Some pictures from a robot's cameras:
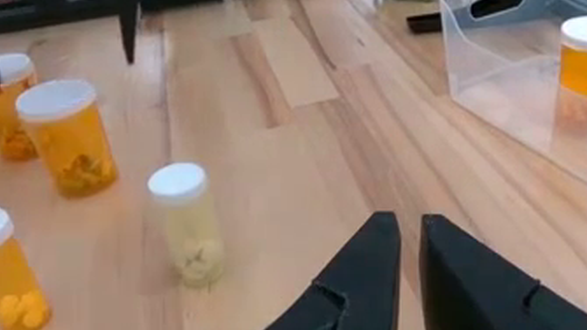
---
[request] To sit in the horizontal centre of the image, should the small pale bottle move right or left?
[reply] Right.
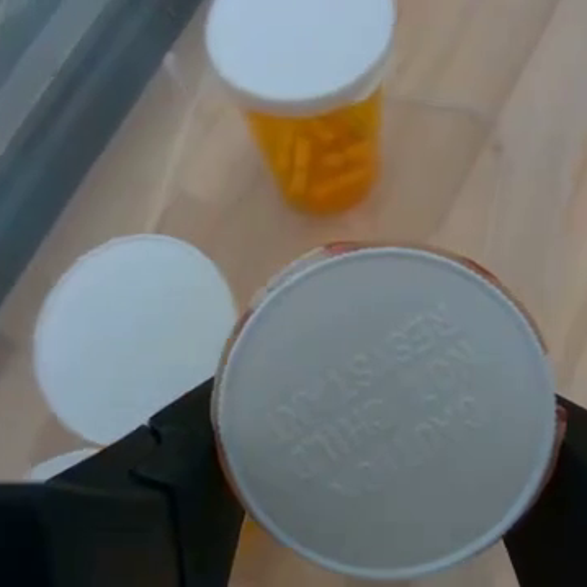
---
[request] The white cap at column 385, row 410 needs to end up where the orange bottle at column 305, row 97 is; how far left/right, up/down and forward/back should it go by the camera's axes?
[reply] Left 0.011 m / up 0.055 m / forward 0.051 m.
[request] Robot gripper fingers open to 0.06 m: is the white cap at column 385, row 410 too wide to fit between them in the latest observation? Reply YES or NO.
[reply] NO.
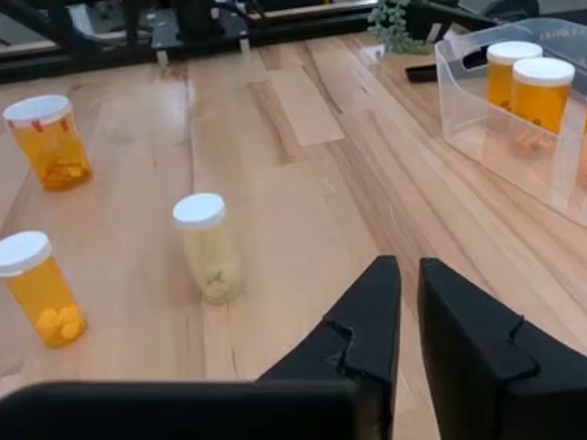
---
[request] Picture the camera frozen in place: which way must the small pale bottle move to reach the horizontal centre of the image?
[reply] Right.
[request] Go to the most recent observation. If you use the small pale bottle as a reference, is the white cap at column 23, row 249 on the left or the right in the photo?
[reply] Left.
